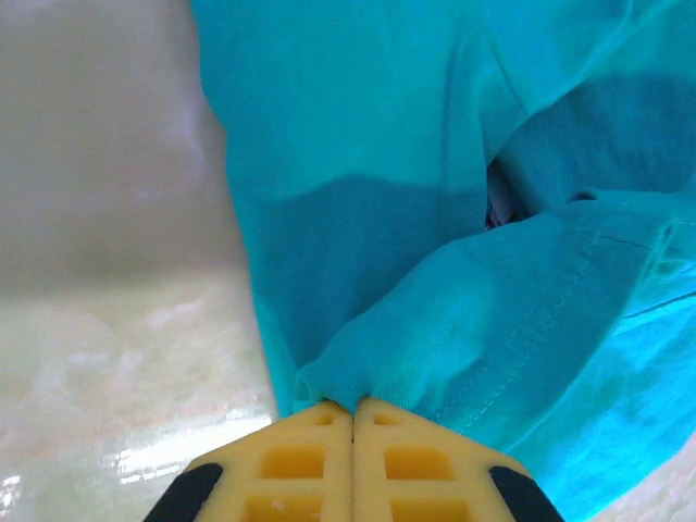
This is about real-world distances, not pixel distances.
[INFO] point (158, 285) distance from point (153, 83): 5.2 centimetres
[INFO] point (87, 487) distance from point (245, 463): 8.4 centimetres
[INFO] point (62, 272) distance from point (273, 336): 5.7 centimetres
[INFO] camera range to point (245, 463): 6.4 centimetres
